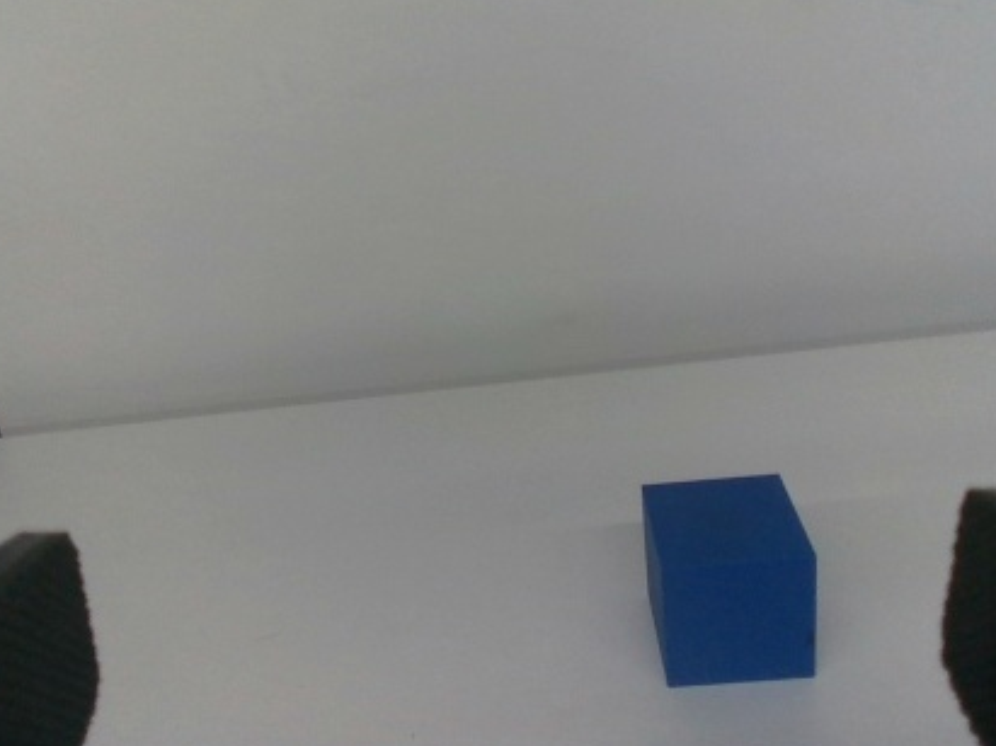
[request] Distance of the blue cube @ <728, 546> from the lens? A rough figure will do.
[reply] 358mm
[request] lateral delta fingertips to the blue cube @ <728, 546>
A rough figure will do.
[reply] right: 79mm
